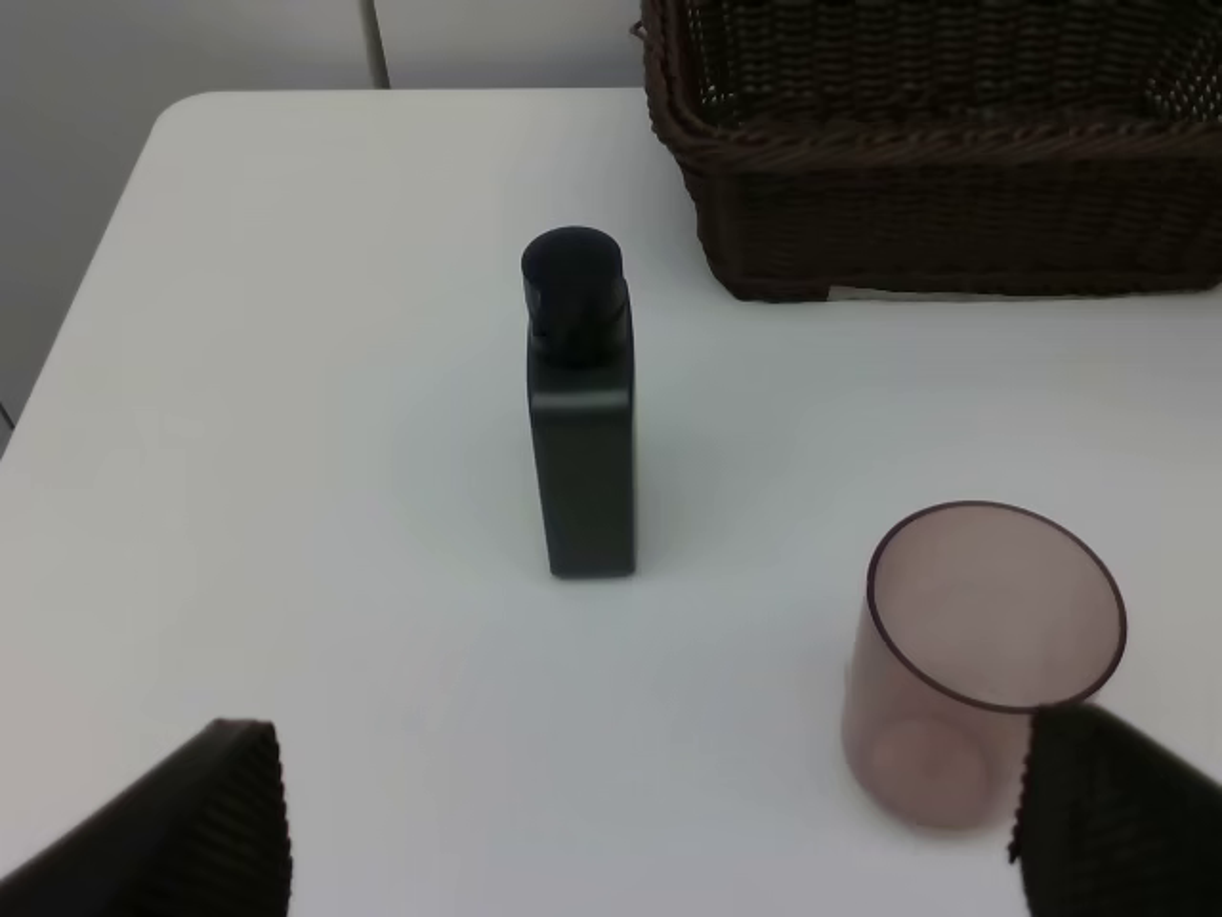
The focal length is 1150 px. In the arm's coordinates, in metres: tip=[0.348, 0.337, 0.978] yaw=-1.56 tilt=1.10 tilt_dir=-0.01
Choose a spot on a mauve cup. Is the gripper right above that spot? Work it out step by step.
Mauve cup: pixel (995, 612)
Where the gripper would land: below the picture
Gap right in the picture ≈ 0.119 m
Gap up in the picture ≈ 0.134 m
Picture right, in the arm's axes = (cos(yaw), sin(yaw)) = (cos(-1.56), sin(-1.56)) = (0.011, -1.000)
Picture up, in the arm's axes = (-sin(yaw), cos(yaw)) = (1.000, 0.011)
Move = gap right · picture right + gap up · picture up = 0.119 · (0.011, -1.000) + 0.134 · (1.000, 0.011) = (0.135, -0.118) m
New position = tip + move = (0.348, 0.337) + (0.135, -0.118) = (0.483, 0.219) m
Length of the move = √(0.135² + (-0.118)²) = 0.179 m
Lined up (within 0.02 m)? 0.179 ≥ 0.02, so no
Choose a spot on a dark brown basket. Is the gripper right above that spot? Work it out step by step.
Dark brown basket: pixel (1024, 148)
Where the gripper would land: below the picture
Gap right in the picture ≈ 0.157 m
Gap up in the picture ≈ 0.317 m
Picture right, in the arm's axes = (cos(yaw), sin(yaw)) = (cos(-1.56), sin(-1.56)) = (0.011, -1.000)
Picture up, in the arm's axes = (-sin(yaw), cos(yaw)) = (1.000, 0.011)
Move = gap right · picture right + gap up · picture up = 0.157 · (0.011, -1.000) + 0.317 · (1.000, 0.011) = (0.319, -0.154) m
New position = tip + move = (0.348, 0.337) + (0.319, -0.154) = (0.667, 0.183) m
Length of the move = √(0.319² + (-0.154)²) = 0.354 m
Lined up (within 0.02 m)? 0.354 ≥ 0.02, so no
